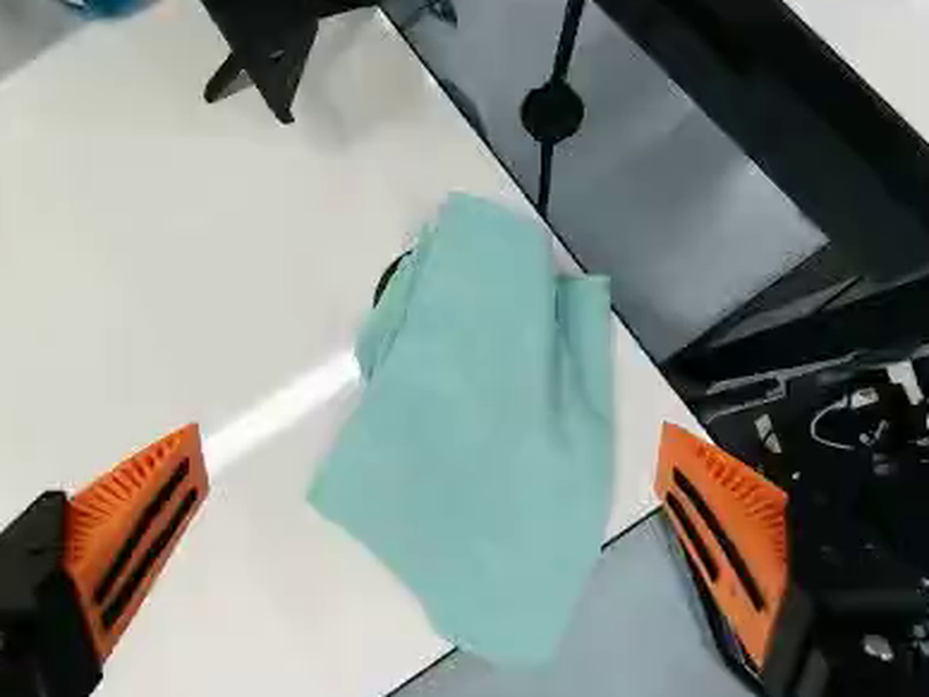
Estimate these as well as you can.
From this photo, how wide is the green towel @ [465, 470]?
Around 16.2cm, I'd say.
